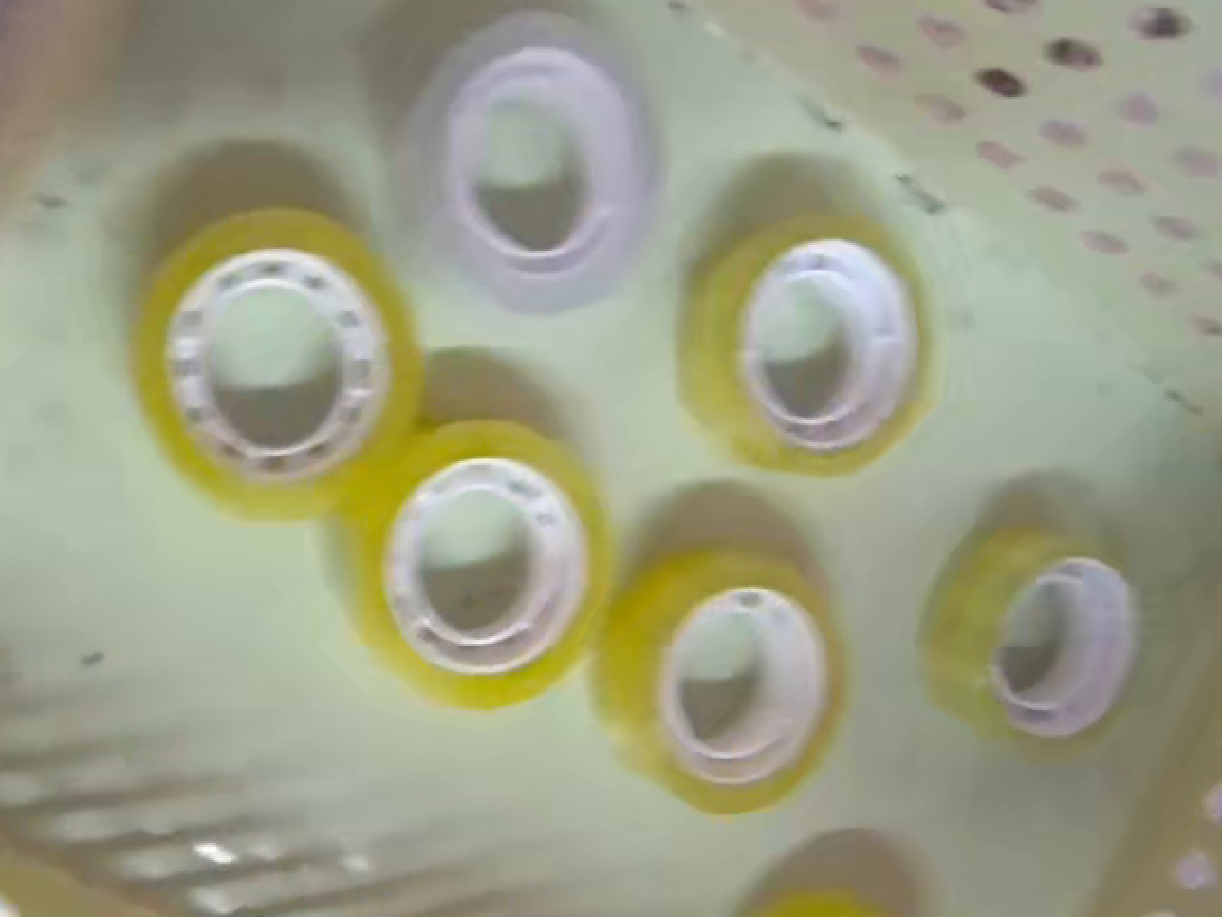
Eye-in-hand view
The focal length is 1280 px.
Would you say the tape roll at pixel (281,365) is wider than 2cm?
yes
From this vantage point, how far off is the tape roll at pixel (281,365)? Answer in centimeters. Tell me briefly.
Depth: 22.7cm.
